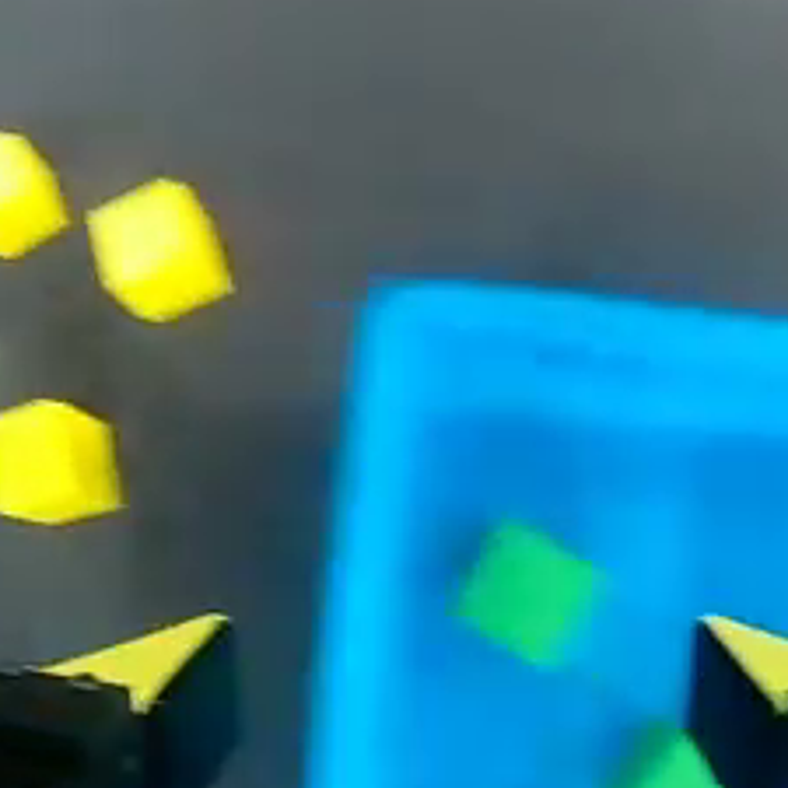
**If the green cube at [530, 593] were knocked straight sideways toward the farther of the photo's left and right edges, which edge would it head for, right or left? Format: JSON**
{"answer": "left"}

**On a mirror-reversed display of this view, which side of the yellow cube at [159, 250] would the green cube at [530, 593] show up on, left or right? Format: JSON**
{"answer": "left"}

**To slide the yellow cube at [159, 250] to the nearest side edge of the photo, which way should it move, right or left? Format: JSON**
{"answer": "left"}

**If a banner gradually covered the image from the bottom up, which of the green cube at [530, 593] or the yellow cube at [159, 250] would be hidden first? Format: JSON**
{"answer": "the green cube"}

